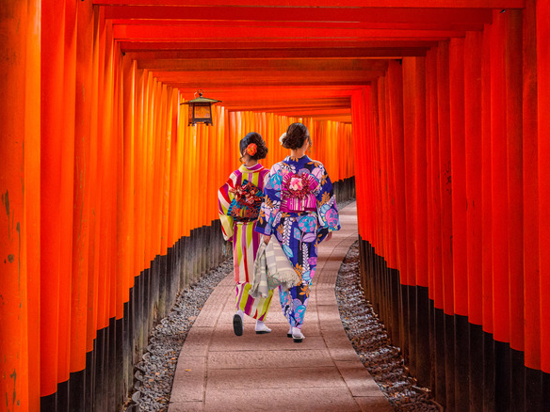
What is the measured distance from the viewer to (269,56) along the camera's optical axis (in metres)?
4.56

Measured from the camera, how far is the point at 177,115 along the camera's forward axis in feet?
25.5

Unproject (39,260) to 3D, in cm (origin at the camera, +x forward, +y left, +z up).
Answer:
(223, 82, -19)

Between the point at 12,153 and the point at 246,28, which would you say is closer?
the point at 12,153

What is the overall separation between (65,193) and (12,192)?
2.63ft

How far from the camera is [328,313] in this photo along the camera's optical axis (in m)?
7.36

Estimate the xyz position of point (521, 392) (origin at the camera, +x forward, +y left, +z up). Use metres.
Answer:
(2.98, -1.15, -0.87)

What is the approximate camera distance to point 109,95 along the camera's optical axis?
3.69m

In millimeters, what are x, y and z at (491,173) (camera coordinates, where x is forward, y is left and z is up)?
(3361, -1138, 171)

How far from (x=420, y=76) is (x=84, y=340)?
307cm

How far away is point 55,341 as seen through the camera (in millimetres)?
2482

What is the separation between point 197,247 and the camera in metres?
9.77

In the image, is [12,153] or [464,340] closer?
[12,153]

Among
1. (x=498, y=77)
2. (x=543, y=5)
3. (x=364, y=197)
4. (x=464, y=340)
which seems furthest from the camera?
(x=364, y=197)

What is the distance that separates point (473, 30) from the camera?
11.6 feet

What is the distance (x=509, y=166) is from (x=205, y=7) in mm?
1673

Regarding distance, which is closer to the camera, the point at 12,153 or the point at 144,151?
the point at 12,153

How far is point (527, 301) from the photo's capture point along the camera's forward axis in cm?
285

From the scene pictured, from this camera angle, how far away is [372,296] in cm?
771

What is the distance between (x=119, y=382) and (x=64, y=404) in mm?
1591

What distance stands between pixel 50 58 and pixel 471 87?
228 centimetres

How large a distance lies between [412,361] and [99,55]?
11.3 feet

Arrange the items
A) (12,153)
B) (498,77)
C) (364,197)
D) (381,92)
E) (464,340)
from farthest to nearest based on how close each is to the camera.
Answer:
(364,197) > (381,92) > (464,340) > (498,77) > (12,153)
